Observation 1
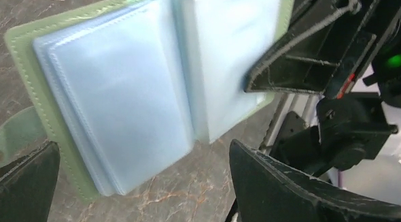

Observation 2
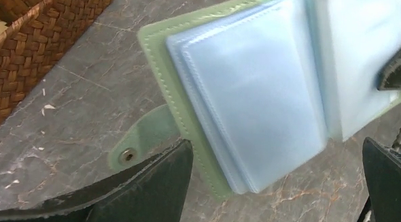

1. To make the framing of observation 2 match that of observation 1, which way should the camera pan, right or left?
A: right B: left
A
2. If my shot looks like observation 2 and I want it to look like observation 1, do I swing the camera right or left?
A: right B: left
A
